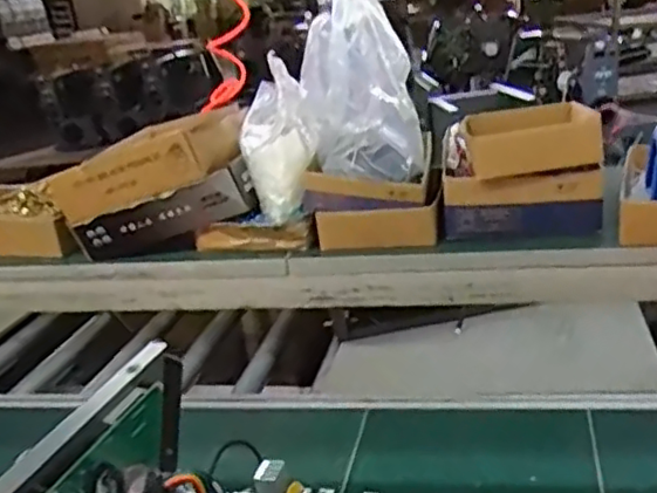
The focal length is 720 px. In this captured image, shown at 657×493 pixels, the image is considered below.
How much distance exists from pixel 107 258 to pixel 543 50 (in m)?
2.02

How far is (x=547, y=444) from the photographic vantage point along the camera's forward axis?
1077 millimetres

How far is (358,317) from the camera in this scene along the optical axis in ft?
4.88

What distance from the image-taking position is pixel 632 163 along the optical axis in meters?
0.84

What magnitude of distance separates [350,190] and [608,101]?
1.59m

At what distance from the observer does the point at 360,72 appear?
79.4 centimetres

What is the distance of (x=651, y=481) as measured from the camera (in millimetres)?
992

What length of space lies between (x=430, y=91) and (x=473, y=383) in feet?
1.97

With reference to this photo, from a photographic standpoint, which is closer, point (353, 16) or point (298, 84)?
point (353, 16)

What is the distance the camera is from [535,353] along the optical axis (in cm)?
140.4

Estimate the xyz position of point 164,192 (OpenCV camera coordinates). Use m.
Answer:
(-0.180, -0.060, 0.831)

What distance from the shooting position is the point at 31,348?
1712 mm

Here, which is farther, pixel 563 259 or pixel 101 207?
pixel 101 207

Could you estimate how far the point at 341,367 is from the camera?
1.42m

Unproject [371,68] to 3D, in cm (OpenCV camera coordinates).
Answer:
(5.0, -19.8, 80.7)

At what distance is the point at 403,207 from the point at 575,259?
193 millimetres

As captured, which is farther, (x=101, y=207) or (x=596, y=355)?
(x=596, y=355)

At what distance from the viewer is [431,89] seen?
1449 mm

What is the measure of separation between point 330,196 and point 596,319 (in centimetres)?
82.3

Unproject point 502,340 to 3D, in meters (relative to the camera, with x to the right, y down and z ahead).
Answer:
(0.356, 0.191, 1.427)

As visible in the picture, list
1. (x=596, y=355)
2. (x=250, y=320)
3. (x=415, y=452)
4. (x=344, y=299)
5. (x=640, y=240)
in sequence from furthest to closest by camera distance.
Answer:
1. (x=250, y=320)
2. (x=596, y=355)
3. (x=415, y=452)
4. (x=344, y=299)
5. (x=640, y=240)

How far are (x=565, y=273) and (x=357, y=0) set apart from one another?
0.36 meters

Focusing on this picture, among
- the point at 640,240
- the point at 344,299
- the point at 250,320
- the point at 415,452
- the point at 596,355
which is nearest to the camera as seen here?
the point at 640,240
